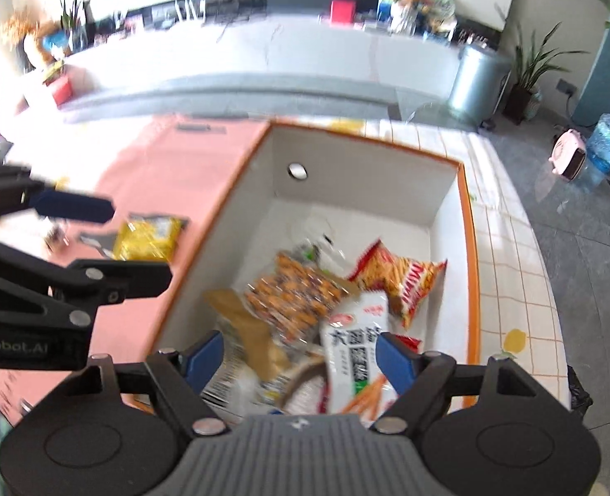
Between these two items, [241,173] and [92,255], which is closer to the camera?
[241,173]

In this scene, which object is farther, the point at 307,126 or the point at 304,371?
the point at 307,126

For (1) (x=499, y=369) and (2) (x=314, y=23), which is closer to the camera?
(1) (x=499, y=369)

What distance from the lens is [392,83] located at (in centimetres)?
146.0

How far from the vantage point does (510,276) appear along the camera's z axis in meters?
0.340

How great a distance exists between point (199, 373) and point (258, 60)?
5.678 feet

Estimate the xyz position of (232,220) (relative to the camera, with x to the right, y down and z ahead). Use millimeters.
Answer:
(-66, -25, 274)

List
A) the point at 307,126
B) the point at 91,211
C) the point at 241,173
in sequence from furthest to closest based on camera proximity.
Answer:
the point at 307,126 → the point at 241,173 → the point at 91,211

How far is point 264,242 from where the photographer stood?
1.164 ft

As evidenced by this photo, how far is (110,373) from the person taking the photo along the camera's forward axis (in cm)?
6.7

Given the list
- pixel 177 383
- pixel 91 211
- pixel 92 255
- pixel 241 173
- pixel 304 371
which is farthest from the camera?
pixel 92 255

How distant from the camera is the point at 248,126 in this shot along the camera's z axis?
1.618ft

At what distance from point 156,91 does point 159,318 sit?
1.737 m

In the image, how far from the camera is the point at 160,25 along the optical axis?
54.36 inches

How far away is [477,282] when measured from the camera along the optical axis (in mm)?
206

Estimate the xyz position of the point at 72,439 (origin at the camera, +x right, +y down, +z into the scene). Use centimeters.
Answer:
(-4.7, 3.8, 4.0)

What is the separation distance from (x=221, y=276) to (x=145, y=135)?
377mm

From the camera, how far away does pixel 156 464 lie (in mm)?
41

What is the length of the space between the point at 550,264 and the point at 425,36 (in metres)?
1.265

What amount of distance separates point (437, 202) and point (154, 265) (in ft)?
1.017

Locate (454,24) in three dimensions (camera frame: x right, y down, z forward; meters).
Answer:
(0.802, -1.215, 1.197)

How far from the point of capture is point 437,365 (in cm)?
8.3

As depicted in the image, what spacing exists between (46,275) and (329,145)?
289mm
